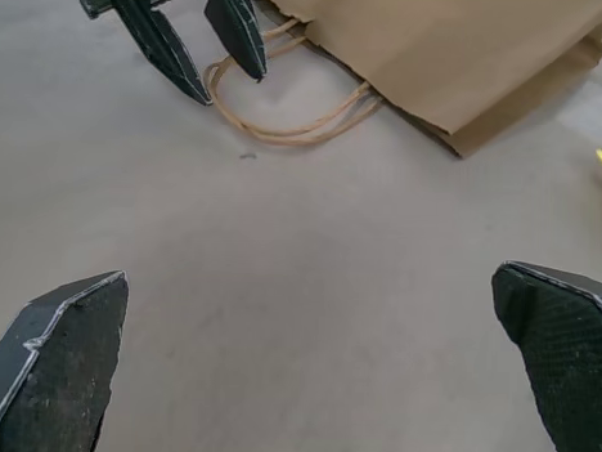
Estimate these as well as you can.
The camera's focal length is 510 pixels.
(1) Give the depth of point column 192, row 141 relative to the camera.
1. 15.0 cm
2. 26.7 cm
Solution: 2
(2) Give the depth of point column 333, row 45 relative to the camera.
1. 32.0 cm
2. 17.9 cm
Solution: 1
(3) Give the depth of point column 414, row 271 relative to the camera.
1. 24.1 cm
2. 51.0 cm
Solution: 1
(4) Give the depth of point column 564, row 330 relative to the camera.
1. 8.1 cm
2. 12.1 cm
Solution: 1
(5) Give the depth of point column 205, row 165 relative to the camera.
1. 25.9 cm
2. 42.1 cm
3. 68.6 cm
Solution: 1
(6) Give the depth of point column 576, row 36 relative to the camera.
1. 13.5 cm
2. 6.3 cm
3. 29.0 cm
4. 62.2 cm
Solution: 3
